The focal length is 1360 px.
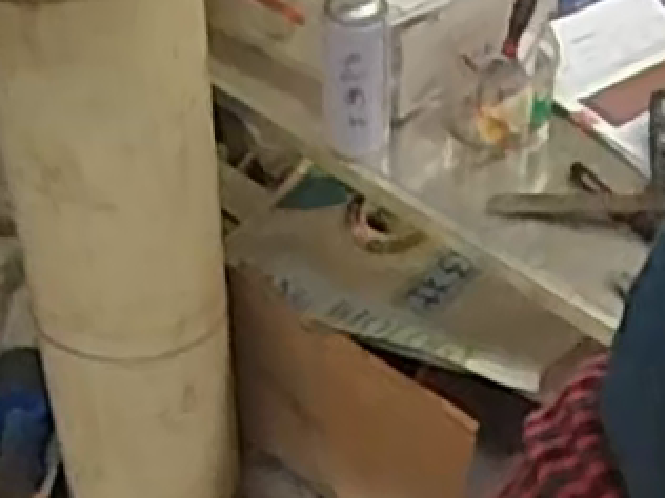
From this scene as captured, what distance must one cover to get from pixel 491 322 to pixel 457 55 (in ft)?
1.10

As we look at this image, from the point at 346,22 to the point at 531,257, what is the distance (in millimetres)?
276

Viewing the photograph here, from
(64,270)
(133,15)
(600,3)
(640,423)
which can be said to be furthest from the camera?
(600,3)

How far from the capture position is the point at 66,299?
1331mm

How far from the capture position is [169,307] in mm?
1320

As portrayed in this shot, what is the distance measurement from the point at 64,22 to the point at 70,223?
0.749 ft

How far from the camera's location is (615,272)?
3.990ft

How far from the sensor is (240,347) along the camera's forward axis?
1.49 meters

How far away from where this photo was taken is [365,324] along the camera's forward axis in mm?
1549

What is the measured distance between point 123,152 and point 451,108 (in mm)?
357

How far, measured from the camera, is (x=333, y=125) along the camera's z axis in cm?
130.4

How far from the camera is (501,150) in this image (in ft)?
4.39

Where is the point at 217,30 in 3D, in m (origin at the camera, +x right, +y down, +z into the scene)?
(-0.118, -0.227, 1.420)

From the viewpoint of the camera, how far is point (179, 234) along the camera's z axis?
51.18 inches

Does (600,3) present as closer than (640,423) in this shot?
No

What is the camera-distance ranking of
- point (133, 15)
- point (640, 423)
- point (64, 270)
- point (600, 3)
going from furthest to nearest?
1. point (600, 3)
2. point (64, 270)
3. point (133, 15)
4. point (640, 423)

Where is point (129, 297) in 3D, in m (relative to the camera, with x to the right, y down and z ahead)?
(-0.192, 0.046, 1.301)

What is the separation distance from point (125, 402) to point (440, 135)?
1.384 feet

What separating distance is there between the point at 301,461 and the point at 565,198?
0.51 meters

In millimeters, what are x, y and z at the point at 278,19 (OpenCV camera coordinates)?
(-55, -237, 1410)

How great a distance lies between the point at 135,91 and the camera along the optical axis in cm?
118.4

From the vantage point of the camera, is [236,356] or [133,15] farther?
[236,356]

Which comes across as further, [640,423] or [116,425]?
[116,425]
